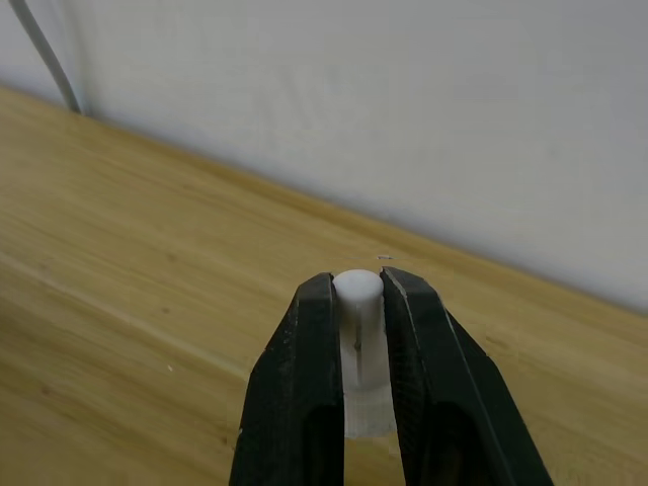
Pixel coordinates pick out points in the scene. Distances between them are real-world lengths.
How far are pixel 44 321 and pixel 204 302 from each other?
65 mm

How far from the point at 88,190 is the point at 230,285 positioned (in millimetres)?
107

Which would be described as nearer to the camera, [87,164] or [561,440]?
[561,440]

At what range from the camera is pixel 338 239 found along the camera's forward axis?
0.696ft

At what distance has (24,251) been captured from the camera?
18.6 cm

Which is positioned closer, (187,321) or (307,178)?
(187,321)

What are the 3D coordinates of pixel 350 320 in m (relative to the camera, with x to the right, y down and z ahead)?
(0.006, 0.018, 0.093)

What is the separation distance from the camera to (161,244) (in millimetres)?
197

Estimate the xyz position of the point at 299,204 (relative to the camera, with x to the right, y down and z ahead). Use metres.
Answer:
(-0.014, -0.022, 0.225)

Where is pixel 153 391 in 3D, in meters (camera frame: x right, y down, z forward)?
(-0.063, 0.055, 0.147)

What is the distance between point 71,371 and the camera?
0.149m

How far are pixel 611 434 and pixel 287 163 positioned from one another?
0.208m

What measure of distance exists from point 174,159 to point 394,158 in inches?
5.17

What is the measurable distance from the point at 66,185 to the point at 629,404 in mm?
296

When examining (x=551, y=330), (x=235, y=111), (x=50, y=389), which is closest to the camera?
(x=50, y=389)

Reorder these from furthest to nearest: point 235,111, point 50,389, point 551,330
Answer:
point 235,111 → point 551,330 → point 50,389

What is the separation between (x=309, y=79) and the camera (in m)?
0.206

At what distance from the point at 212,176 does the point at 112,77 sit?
0.360 feet

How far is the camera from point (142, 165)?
0.235 meters

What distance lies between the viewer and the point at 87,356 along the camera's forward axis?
0.504 ft

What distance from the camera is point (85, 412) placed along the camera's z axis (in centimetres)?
14.0

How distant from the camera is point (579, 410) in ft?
0.526

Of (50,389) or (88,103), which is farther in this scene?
(88,103)
